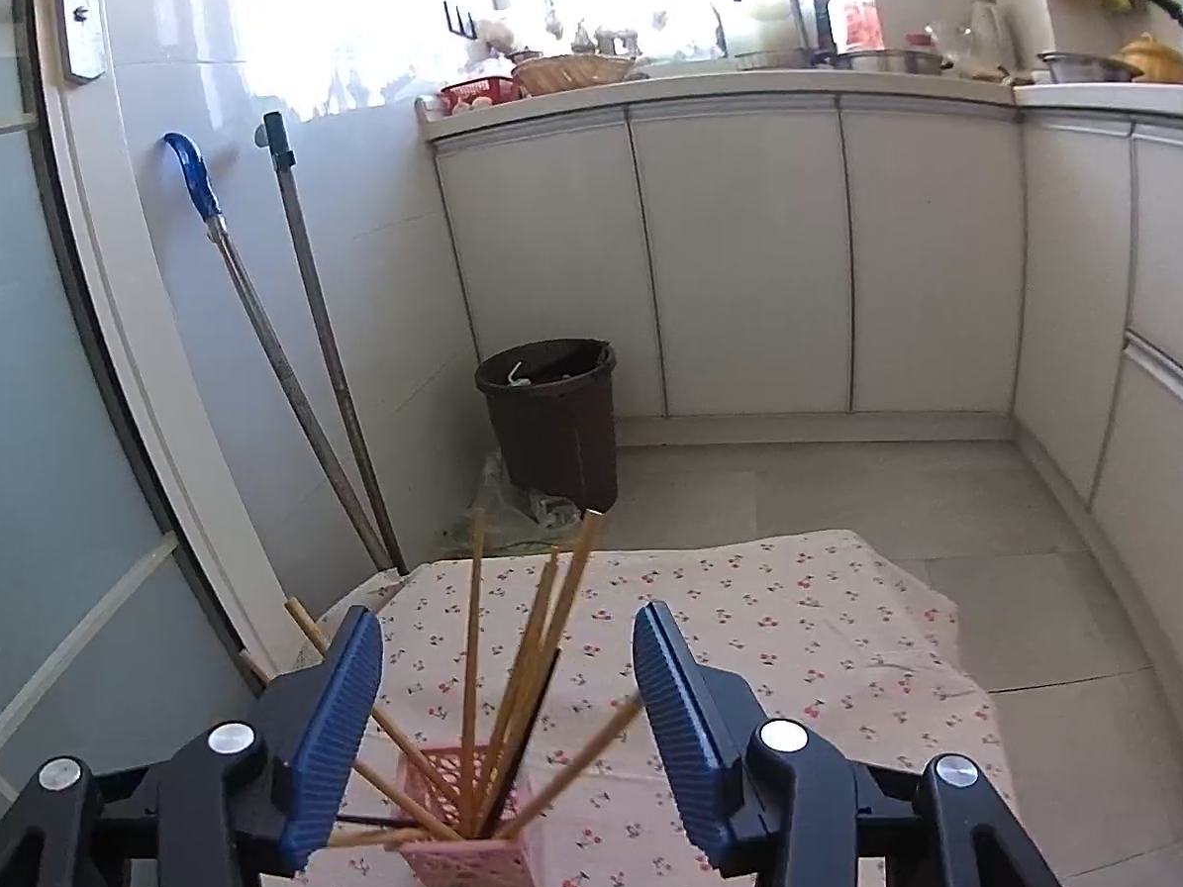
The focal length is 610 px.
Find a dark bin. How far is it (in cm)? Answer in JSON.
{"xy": [555, 421], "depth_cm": 104.7}
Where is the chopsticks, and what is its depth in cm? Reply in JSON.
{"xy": [536, 639], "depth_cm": 32.2}
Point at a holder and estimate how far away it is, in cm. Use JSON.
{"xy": [473, 851], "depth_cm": 27.5}
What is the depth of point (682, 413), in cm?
127.6
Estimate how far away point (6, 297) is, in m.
0.304
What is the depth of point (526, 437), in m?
1.084
